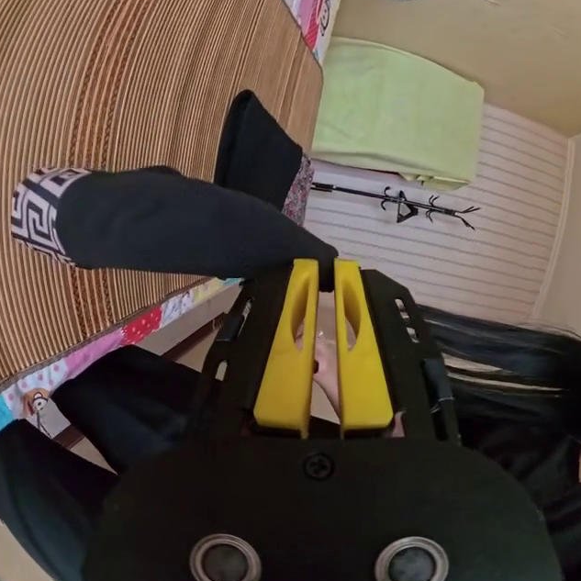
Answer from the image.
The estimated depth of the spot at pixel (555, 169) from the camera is 175 cm.
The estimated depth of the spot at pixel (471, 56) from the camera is 125 cm.
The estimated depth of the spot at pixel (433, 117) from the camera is 180 cm.
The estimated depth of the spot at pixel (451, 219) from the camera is 236 cm.
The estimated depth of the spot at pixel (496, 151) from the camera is 195 cm.
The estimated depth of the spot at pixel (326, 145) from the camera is 211 cm.
